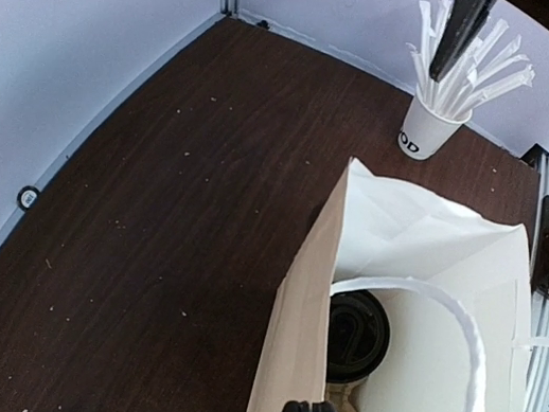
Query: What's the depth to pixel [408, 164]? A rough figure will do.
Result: 52 cm.
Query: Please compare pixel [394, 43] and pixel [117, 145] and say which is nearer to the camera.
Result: That would be pixel [117, 145].
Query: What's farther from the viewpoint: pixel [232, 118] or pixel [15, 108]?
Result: Probably pixel [232, 118].
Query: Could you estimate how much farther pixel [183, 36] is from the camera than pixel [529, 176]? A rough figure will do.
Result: Roughly 10 cm.
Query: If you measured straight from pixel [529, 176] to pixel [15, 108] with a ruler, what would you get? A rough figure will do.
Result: Just about 84 cm.
